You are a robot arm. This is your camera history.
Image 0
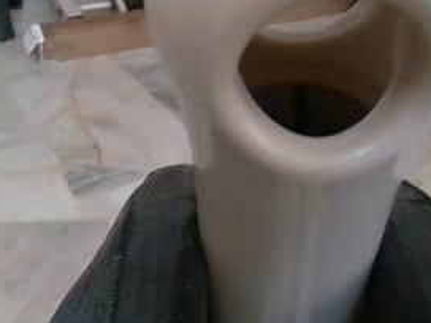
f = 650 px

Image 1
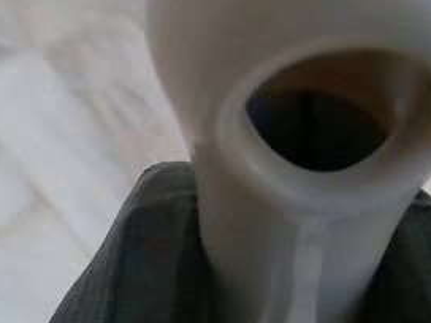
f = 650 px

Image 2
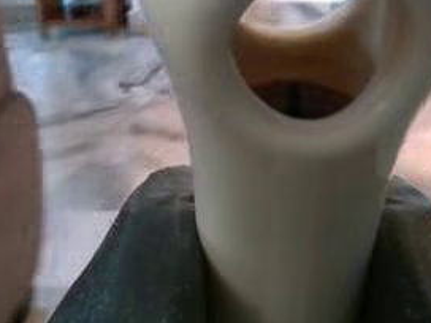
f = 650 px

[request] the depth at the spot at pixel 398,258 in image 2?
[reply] 74 millimeters
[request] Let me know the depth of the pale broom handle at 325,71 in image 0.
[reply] 65 millimeters
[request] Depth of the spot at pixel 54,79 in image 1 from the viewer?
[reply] 972 millimeters
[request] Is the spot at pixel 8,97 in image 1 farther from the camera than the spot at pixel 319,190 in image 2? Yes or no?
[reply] yes
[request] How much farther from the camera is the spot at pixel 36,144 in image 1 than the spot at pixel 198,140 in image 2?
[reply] 842 millimeters
